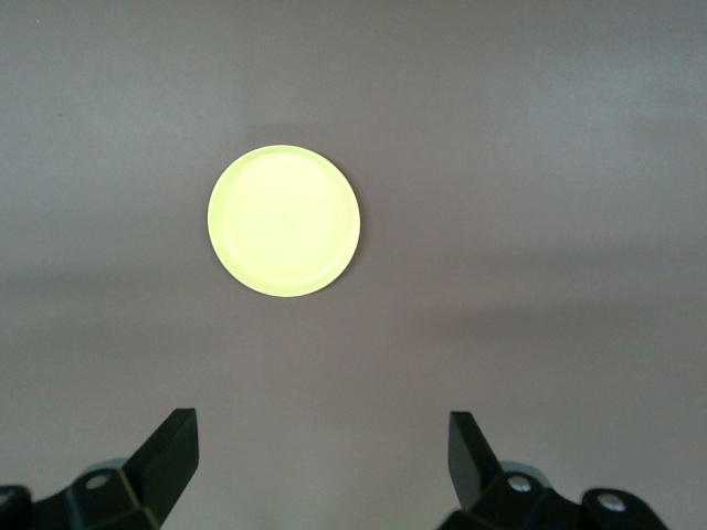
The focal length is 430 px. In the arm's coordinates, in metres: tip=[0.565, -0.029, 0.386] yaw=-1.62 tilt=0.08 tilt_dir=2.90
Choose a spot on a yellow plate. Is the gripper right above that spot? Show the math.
Yellow plate: at (283, 207)
Going straight down, the gripper lands at: (348, 257)
Gap right in the image ≈ -0.079 m
Gap up in the image ≈ 0.062 m
Image right, in the arm's axes = (cos(yaw), sin(yaw)) = (cos(-1.62), sin(-1.62)) = (-0.049, -0.999)
Image up, in the arm's axes = (-sin(yaw), cos(yaw)) = (0.999, -0.049)
Move = gap right × image right + gap up × image up = -0.079 × (-0.049, -0.999) + 0.062 × (0.999, -0.049) = (0.066, 0.076) m
Goal = tip + move = (0.565, -0.029) + (0.066, 0.076) = (0.631, 0.047) m
Distance to move = √(0.066² + 0.076²) = 0.101 m
Lined up (within 0.02 m)? 0.101 ≥ 0.02, so no
